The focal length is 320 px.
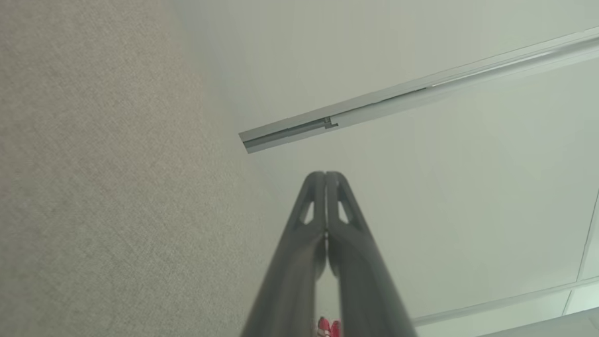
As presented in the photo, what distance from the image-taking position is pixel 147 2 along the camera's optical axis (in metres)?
0.317

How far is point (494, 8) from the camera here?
649 mm

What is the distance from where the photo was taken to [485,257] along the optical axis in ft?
3.482

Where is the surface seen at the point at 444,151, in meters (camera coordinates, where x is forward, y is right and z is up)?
(0.852, 0.399, 0.045)

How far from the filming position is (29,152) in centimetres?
17.1

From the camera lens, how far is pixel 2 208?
15.5 centimetres

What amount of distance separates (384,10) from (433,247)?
755 mm

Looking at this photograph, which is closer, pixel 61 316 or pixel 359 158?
pixel 61 316

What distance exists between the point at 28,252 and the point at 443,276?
3.940ft

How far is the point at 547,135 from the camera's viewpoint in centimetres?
80.3

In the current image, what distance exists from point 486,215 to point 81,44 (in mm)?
1069

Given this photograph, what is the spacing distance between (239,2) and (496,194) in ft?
2.843

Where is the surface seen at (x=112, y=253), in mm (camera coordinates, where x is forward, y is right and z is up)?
(204, -111, -51)

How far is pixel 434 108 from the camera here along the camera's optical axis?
0.787 m

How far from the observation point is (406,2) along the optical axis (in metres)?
0.651

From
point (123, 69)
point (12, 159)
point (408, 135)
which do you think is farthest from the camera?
point (408, 135)

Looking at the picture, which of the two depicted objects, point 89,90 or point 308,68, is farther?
point 308,68
